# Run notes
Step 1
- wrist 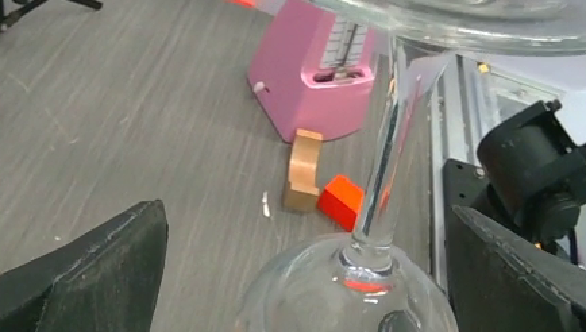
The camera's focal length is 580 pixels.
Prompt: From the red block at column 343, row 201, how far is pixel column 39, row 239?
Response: Roughly 23.6 cm.

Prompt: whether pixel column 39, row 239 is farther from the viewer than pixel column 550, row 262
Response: yes

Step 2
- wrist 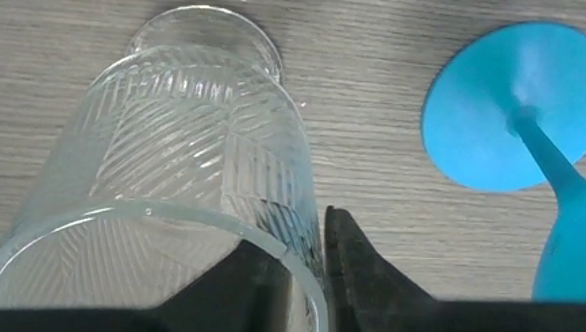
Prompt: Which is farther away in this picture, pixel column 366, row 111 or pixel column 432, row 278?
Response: Pixel column 432, row 278, it's more distant.

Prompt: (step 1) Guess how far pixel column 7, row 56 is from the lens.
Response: The camera is 53.0 cm from pixel column 7, row 56.

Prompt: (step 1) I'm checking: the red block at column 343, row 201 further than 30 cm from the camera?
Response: yes

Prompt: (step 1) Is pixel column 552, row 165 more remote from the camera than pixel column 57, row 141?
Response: no

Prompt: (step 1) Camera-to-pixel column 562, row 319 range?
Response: 8.0 cm, roughly.

